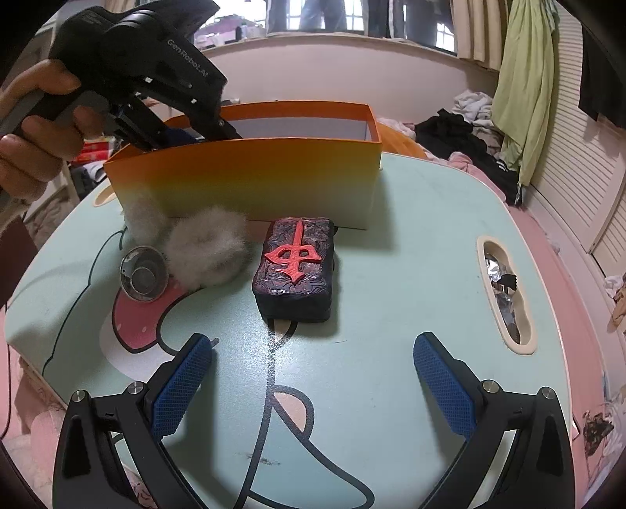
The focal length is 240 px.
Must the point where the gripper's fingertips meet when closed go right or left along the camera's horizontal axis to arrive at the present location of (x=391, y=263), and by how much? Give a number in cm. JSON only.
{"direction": "right", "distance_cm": 5.0}

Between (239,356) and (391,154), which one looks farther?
(391,154)

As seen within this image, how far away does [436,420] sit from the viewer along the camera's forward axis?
3.35 inches

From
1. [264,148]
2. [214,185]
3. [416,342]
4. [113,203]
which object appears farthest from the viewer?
[113,203]

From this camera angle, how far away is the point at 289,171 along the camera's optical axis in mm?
144

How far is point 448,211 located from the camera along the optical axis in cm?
19.3

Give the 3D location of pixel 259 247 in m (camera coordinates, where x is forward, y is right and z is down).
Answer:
(0.162, -0.036, -0.013)

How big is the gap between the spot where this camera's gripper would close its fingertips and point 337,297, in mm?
23

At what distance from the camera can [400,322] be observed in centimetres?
12.3

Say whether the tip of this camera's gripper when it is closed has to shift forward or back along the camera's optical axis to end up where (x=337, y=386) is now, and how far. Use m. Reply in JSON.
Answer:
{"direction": "back", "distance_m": 0.028}

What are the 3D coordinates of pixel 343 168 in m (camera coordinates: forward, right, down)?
(0.137, 0.018, -0.059)

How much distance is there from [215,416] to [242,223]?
10.6 centimetres

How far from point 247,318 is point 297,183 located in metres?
0.089

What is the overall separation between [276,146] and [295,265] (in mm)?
75

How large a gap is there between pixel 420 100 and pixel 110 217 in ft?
4.886

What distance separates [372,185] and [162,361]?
0.162 metres

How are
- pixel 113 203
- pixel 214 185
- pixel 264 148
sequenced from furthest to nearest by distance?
pixel 113 203 → pixel 214 185 → pixel 264 148

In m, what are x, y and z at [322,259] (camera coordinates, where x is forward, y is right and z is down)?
(0.117, 0.005, -0.003)

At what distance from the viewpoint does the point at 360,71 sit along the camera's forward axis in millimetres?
1009

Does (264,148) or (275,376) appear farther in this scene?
(264,148)

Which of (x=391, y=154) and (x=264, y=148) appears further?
(x=391, y=154)

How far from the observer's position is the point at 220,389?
0.099m

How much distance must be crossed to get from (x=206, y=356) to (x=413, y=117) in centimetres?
151.3

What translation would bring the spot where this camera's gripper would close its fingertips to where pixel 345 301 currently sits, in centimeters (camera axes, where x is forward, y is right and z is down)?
(0.4, 1.7, -1.7)

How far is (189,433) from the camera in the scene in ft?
0.267

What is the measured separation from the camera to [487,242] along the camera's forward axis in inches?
6.52

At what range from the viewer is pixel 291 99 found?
121.0cm
